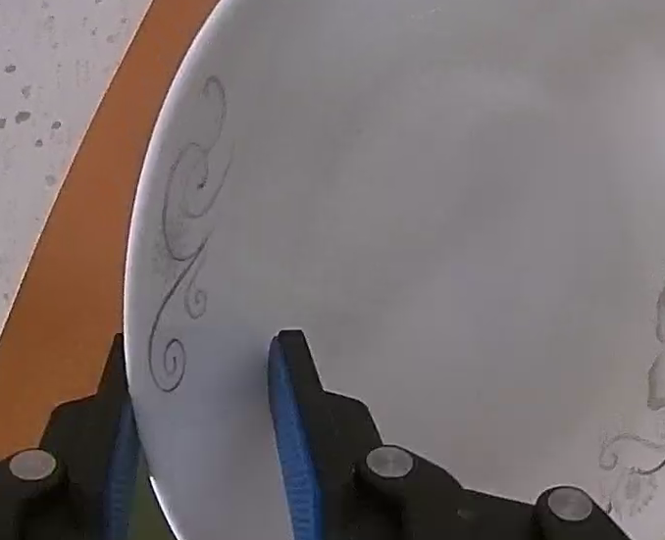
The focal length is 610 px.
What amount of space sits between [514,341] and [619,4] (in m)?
0.10

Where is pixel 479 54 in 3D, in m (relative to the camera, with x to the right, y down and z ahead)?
(0.038, -0.052, 0.141)

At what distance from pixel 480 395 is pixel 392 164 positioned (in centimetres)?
6.6

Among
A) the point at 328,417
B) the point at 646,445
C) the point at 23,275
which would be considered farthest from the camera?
the point at 646,445

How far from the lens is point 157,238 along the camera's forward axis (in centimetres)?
9.8

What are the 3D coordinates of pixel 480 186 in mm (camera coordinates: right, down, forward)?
(38, -20, 151)

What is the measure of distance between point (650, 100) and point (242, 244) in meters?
0.13

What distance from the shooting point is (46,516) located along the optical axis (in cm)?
6.7

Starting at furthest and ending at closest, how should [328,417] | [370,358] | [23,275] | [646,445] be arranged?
[646,445]
[370,358]
[23,275]
[328,417]

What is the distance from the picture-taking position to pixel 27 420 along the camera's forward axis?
0.12 metres

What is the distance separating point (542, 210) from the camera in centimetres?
16.1

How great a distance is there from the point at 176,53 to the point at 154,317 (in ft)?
0.22

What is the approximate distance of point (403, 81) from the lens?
13.3 cm

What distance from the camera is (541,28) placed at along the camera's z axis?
0.468ft

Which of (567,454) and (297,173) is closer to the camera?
(297,173)

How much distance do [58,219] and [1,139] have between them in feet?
0.07

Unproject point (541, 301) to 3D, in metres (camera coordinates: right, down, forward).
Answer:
(0.060, 0.010, 0.164)

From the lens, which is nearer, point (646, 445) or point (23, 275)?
point (23, 275)

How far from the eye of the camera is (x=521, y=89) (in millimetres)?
150

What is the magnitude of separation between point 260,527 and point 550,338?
3.78 inches

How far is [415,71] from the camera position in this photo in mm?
134

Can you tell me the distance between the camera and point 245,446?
0.390ft
